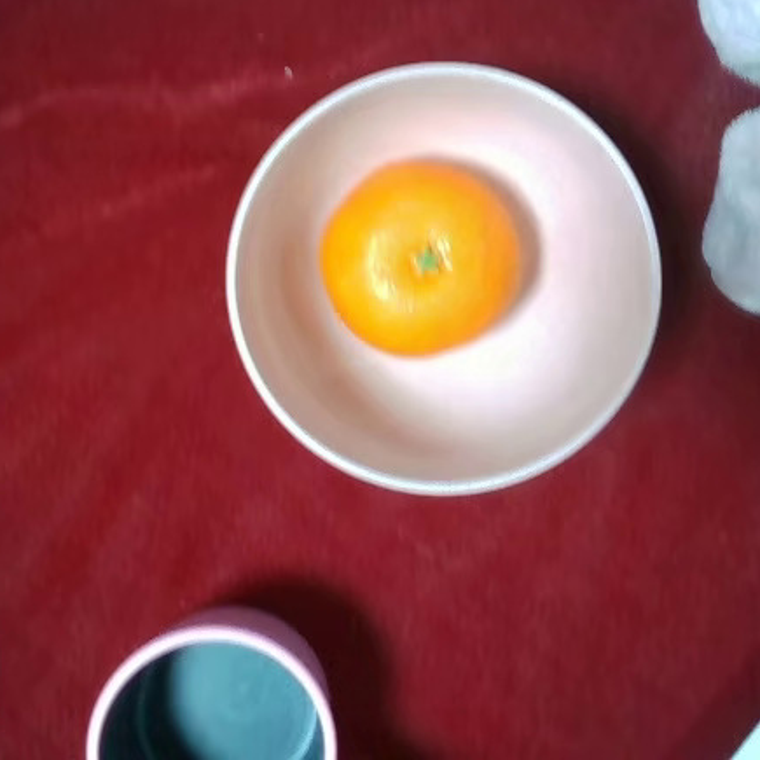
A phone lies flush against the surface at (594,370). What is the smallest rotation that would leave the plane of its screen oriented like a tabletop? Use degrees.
74°
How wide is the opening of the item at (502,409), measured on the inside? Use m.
0.142 m
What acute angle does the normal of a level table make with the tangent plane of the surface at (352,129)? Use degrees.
24°
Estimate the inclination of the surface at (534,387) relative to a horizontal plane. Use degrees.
58°
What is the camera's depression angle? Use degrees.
88°
